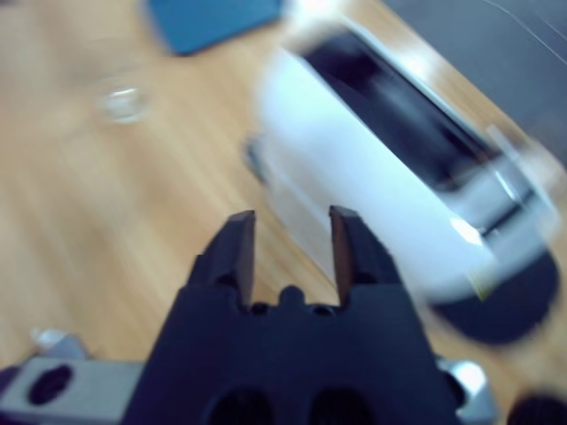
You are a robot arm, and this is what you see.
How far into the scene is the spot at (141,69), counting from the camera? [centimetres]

42.3 centimetres

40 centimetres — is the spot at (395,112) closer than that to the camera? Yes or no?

Yes

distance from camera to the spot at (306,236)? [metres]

0.298 metres

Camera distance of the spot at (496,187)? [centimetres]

14.3 centimetres

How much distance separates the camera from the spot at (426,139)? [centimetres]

15.6 centimetres

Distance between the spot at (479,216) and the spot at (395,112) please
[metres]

0.077 metres

